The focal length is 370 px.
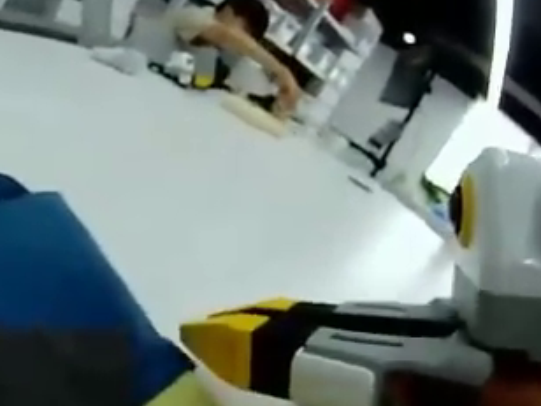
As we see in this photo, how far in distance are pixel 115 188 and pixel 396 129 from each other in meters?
2.03

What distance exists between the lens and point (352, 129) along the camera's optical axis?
5.63 meters

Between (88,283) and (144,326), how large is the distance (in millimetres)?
35

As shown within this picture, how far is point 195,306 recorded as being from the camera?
21.7cm

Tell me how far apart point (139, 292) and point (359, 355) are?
13.6 cm

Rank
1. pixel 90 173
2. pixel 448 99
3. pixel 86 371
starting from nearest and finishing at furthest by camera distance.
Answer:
pixel 86 371
pixel 90 173
pixel 448 99

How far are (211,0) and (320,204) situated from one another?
2.26 m

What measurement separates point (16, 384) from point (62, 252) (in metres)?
0.08

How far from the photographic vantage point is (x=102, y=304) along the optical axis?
15.9cm

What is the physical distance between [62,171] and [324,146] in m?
1.41

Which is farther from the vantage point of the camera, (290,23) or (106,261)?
(290,23)

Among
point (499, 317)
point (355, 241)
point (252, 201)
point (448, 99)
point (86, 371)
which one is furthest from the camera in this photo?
point (448, 99)

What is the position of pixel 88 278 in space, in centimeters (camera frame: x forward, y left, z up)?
(16.6, 8.9, -3.6)

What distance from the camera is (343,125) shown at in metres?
5.70

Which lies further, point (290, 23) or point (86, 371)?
point (290, 23)

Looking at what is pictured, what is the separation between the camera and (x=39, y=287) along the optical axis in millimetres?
146

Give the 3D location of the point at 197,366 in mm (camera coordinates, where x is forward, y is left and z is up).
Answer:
(174, 35, -82)

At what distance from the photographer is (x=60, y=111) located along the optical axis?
14.62 inches

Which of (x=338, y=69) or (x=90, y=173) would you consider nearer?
(x=90, y=173)

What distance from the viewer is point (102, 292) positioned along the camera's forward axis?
6.47 inches

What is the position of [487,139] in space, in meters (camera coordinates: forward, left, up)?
(4.927, -3.323, 1.086)

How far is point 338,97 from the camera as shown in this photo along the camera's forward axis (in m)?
5.09

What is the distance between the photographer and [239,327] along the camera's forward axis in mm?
141
